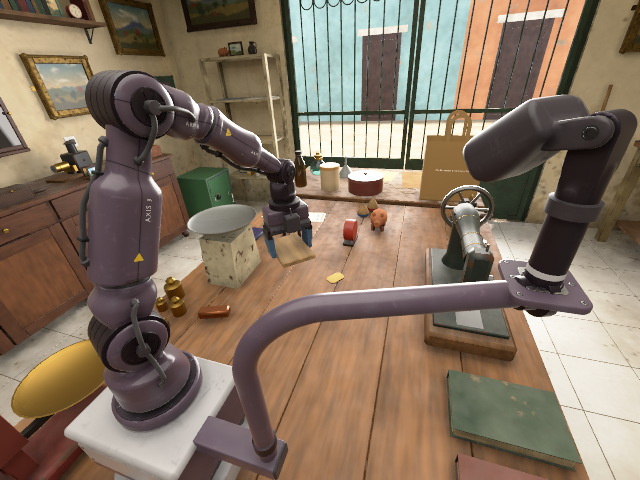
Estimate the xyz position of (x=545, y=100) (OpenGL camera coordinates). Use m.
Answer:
(0.167, 0.104, -0.213)

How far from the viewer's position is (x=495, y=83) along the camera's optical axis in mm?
7937

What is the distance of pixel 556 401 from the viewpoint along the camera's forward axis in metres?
0.572

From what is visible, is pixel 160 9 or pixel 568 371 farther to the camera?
pixel 160 9

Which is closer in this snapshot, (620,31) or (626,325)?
(626,325)

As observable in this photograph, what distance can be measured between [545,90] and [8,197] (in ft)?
34.915

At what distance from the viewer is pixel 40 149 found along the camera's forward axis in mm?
2167

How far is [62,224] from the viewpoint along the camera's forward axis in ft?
6.267

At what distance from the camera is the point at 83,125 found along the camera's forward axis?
2.426 m

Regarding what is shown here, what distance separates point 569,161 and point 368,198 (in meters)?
1.356

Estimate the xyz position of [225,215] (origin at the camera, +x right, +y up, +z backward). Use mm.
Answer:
(-325, 84, -989)

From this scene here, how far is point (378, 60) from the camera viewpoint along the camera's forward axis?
851.7 cm

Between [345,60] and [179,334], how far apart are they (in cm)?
993.1

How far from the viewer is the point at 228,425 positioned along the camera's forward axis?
42.6cm

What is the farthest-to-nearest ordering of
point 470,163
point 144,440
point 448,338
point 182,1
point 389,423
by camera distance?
point 182,1
point 448,338
point 389,423
point 144,440
point 470,163

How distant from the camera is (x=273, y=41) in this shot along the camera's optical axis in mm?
2834

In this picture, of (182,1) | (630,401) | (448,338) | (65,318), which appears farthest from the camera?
(182,1)

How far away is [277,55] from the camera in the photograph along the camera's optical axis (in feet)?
9.316

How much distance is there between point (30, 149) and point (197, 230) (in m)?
2.212

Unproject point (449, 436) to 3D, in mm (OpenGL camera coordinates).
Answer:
(250, -379, -555)

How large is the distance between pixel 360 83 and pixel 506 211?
24.990ft

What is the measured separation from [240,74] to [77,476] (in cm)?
340.6

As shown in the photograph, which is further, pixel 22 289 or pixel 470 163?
pixel 22 289
